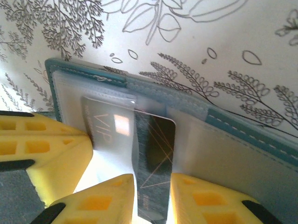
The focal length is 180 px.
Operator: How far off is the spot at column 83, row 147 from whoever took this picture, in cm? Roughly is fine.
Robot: approximately 10 centimetres
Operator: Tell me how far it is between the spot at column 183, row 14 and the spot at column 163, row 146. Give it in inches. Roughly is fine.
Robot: approximately 2 inches
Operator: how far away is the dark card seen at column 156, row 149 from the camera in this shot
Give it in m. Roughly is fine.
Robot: approximately 0.09 metres
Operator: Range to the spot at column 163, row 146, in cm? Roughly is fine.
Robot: approximately 9 centimetres
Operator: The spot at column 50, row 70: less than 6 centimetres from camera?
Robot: no
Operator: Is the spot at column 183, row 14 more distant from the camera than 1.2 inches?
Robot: yes
